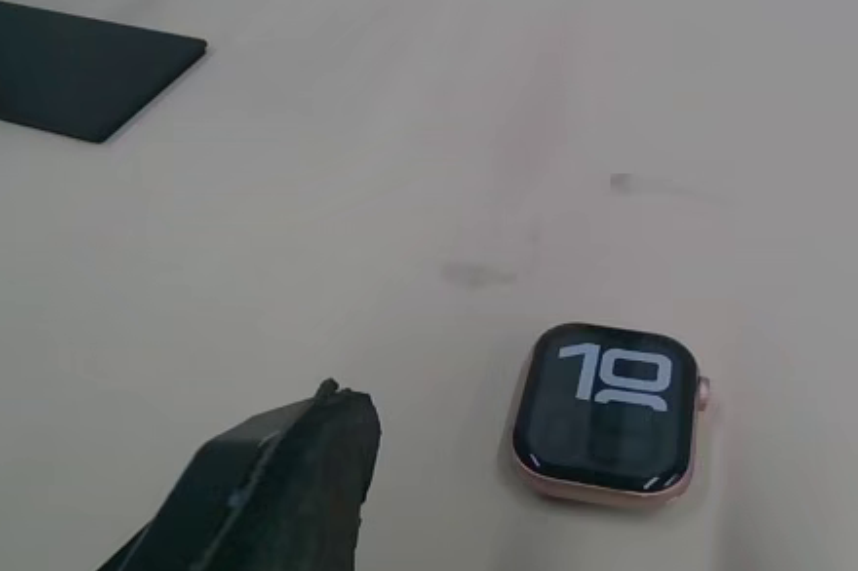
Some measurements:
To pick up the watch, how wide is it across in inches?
1.3
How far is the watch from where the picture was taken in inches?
5.8
